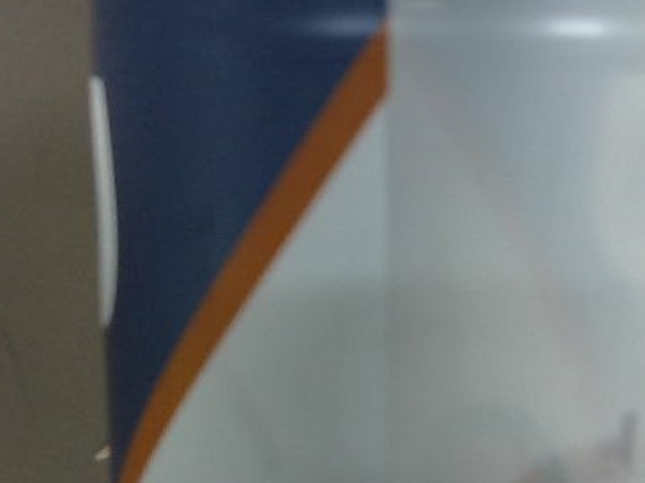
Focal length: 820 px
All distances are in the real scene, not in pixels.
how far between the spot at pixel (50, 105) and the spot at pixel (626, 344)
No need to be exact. Between the spot at pixel (50, 105) and the spot at pixel (626, 344), the distance is 11 cm.
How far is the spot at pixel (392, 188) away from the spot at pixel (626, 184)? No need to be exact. The spot at pixel (626, 184) lies at a distance from the spot at pixel (392, 188) of about 5 cm.
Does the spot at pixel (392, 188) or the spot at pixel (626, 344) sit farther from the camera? Ranking the spot at pixel (392, 188) and the spot at pixel (626, 344) by depth, the farther comes out as the spot at pixel (626, 344).
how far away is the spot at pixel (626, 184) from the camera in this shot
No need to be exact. Looking through the camera, the spot at pixel (626, 184) is about 14 cm away.
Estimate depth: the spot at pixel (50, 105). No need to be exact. Seen from the camera, the spot at pixel (50, 105) lies at a depth of 15 cm.
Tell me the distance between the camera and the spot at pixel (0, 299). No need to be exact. From the lens, the spot at pixel (0, 299) is about 16 cm away.
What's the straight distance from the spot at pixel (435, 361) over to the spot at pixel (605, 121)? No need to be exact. The estimated distance from the spot at pixel (605, 121) to the spot at pixel (435, 361) is 5 cm.
